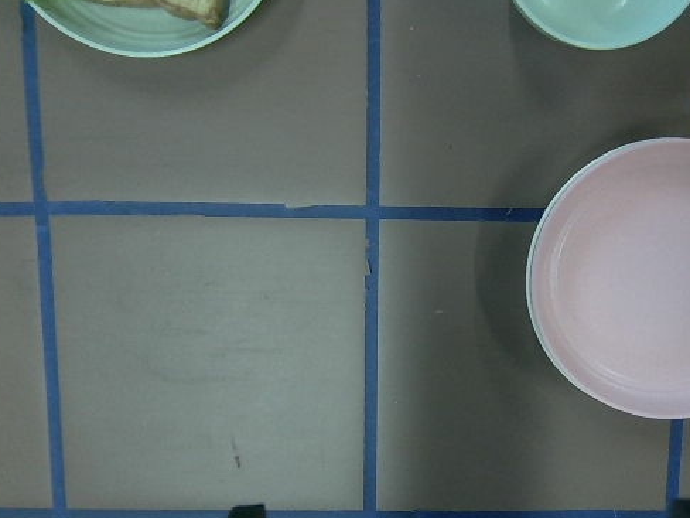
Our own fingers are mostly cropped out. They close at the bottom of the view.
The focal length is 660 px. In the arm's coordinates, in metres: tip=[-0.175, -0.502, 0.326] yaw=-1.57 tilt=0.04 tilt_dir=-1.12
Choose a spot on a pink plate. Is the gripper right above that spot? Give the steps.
Pink plate: at (673, 254)
Spot straight below the gripper: (415, 315)
Error right in the picture ≈ 0.192 m
Error up in the picture ≈ 0.043 m
Picture right, in the arm's axes = (cos(yaw), sin(yaw)) = (cos(-1.57), sin(-1.57)) = (0.001, -1.000)
Picture up, in the arm's axes = (-sin(yaw), cos(yaw)) = (1.000, 0.001)
Move = error right × picture right + error up × picture up = 0.192 × (0.001, -1.000) + 0.043 × (1.000, 0.001) = (0.043, -0.192) m
Target = tip + move = (-0.175, -0.502) + (0.043, -0.192) = (-0.132, -0.694) m
Length of the move = √(0.043² + (-0.192)²) = 0.197 m
Lined up (within 0.02 m)? 0.197 ≥ 0.02, so no
